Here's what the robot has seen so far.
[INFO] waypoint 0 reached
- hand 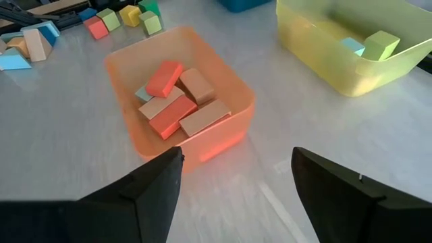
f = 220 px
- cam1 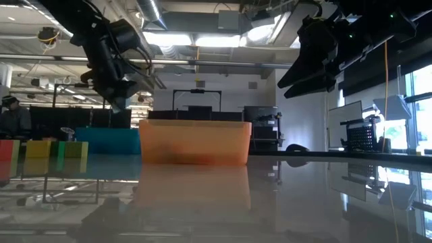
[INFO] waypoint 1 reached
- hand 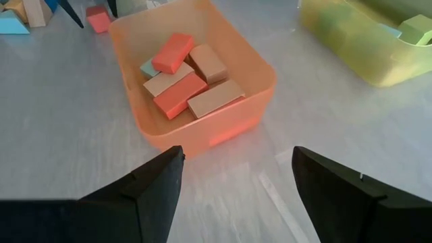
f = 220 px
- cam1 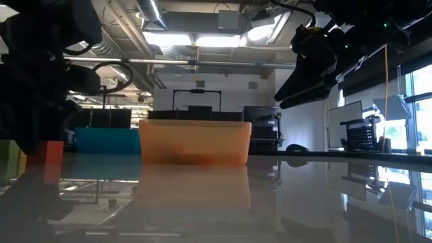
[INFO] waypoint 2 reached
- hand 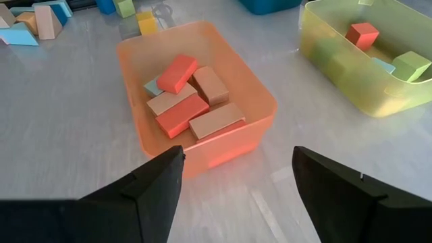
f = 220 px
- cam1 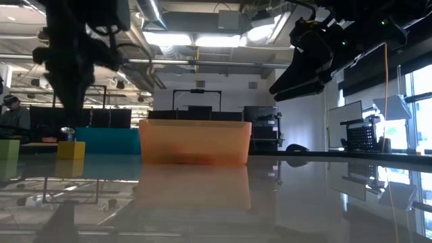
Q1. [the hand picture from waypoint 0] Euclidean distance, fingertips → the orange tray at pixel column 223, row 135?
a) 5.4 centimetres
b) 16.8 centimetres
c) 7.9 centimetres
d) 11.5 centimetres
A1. d)

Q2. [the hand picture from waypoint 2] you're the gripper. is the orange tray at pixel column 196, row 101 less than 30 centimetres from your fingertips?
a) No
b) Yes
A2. b)

